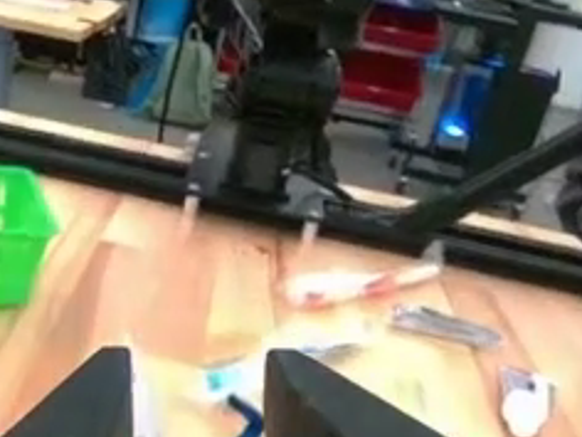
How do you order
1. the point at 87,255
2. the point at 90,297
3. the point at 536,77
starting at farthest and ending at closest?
the point at 536,77 > the point at 87,255 > the point at 90,297

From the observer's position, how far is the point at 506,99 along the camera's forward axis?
3851mm

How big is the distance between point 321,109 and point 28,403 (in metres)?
0.397

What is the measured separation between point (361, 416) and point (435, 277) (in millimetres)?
632

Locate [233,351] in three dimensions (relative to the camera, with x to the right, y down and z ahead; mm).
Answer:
(-37, 83, 499)

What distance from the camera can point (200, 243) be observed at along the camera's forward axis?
0.653 metres

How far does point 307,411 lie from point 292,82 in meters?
0.606

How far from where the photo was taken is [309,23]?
2.012ft

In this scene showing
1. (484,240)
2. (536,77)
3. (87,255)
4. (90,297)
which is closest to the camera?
(90,297)

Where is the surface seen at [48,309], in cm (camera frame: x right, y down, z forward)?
(-15.2, 5.7, 48.2)

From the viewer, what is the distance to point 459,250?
0.748m

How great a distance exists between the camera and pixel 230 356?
49.2 cm

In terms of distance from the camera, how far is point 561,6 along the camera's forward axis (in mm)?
3804

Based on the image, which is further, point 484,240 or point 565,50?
point 565,50

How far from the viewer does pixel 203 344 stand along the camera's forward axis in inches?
19.51

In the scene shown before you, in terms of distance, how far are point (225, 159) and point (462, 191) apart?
208 millimetres

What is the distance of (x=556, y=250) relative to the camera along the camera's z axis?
2.619ft

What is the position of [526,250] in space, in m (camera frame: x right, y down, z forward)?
(0.211, 0.031, 0.794)

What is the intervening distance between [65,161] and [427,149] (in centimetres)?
368.9

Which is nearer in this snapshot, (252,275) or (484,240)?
(252,275)

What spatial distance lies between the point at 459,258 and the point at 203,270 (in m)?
0.258

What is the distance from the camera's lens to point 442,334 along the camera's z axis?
600 mm
